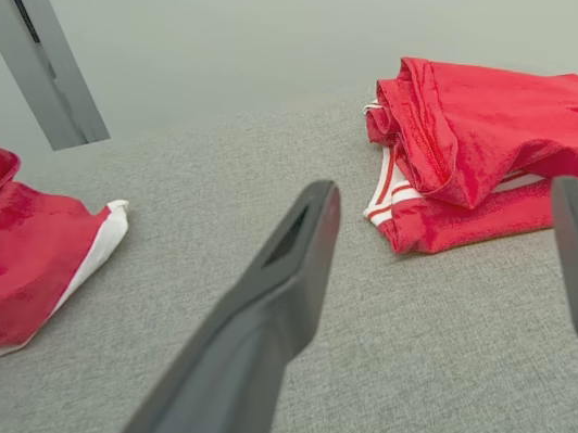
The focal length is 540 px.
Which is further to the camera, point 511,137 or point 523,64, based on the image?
point 523,64

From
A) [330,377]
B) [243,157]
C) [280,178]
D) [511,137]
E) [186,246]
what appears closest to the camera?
[330,377]

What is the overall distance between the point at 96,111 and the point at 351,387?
662 mm

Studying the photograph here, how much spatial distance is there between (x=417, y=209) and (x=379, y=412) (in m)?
0.11

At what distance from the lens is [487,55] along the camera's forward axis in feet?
2.56

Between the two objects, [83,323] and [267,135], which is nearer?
[83,323]

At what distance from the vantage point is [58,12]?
2.355ft

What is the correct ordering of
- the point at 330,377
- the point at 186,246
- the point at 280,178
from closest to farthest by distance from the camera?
the point at 330,377 < the point at 186,246 < the point at 280,178

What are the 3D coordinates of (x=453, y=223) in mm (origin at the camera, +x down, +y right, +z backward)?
(5, 90, -289)

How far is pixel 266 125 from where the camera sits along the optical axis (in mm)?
458

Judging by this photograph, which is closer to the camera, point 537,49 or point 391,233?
point 391,233

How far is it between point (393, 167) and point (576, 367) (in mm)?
174

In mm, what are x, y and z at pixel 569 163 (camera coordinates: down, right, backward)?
(-28, 156, -276)

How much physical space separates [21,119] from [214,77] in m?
0.25

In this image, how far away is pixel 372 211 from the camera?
315 mm

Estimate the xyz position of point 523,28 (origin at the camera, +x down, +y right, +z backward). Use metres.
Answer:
(-0.291, 0.358, -0.760)

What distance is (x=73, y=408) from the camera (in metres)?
0.27

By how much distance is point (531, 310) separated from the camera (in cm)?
24.2

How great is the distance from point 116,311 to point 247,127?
20.4 cm

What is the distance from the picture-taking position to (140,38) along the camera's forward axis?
2.432 ft

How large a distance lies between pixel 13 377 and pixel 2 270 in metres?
0.06

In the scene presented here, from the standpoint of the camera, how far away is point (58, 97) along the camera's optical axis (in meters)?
0.78

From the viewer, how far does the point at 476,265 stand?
0.27 meters
